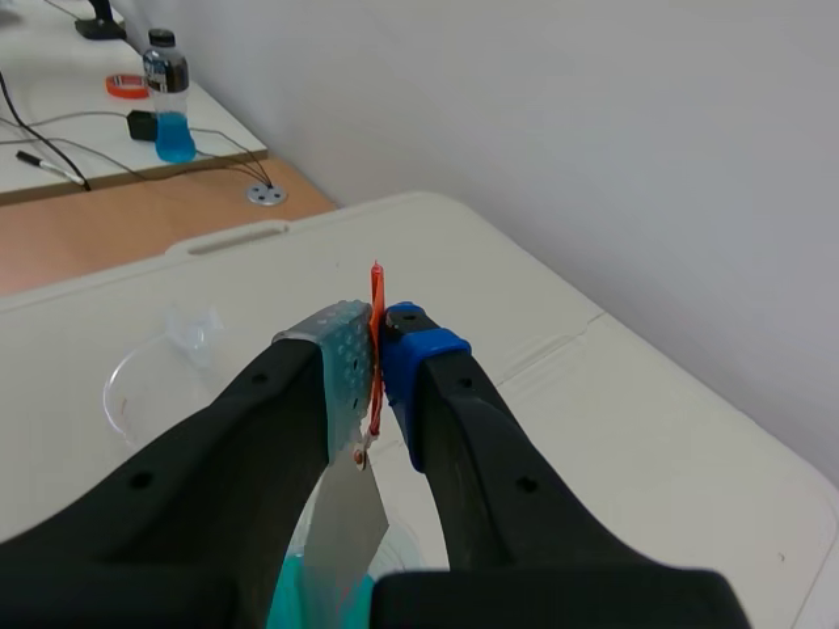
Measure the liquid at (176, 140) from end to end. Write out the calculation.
Physical size: about 9.2 cm
Edge pixels: (176, 113), (176, 163)
Size in pixels = 163 - 113 = 50 px
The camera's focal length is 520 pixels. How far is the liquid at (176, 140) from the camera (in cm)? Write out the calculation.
Depth = focal length * physical size / size in pixels = 520 * 9.2 / 50 = 95.7 cm
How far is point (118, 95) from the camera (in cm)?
110.3
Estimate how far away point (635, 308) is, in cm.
60.8
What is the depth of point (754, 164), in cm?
46.6
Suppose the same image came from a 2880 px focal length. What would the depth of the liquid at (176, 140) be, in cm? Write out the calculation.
Depth = focal length * physical size / size in pixels = 2880 * 9.2 / 50 = 529.9 cm
